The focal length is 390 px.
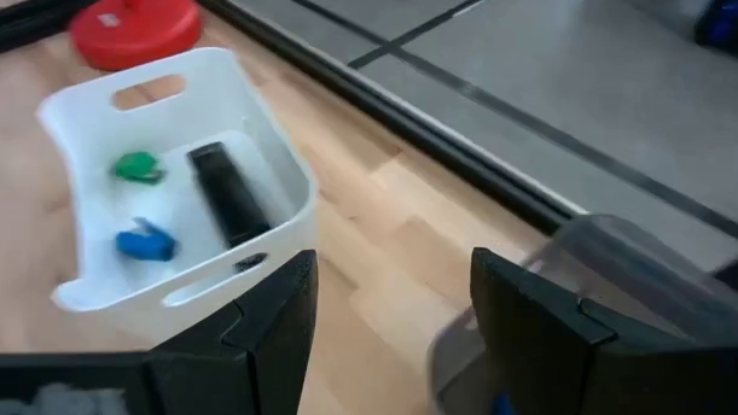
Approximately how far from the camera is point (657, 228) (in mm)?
1335

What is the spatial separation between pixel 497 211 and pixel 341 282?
5.22 inches

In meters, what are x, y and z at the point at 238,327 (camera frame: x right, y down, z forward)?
(-0.021, 0.020, 0.063)

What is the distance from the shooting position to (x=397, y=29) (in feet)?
7.11

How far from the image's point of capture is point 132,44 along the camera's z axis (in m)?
0.42

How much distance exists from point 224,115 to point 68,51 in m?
0.28

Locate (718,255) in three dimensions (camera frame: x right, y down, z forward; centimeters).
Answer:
(112.6, 15.4, 126.8)

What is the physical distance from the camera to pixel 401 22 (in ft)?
7.25

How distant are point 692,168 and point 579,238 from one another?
1.72 m

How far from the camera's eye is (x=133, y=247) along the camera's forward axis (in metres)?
0.27

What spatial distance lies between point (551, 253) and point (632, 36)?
243.6cm

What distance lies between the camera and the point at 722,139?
1.59 m

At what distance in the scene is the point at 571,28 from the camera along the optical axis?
2.12m

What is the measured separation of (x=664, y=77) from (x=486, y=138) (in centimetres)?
99.4

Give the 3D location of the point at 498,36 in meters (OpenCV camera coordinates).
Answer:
(0.691, -0.915, 2.097)

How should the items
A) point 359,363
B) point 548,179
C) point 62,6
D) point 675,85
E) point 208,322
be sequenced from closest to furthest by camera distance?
point 208,322 → point 359,363 → point 62,6 → point 548,179 → point 675,85

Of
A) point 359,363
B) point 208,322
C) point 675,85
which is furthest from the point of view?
point 675,85

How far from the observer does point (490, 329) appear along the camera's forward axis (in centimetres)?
9.3

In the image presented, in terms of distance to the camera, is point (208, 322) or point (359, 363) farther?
point (359, 363)

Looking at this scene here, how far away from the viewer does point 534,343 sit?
7.5 cm

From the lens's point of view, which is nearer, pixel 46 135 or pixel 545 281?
pixel 545 281

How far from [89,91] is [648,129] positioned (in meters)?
1.94

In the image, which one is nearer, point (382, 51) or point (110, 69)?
point (110, 69)
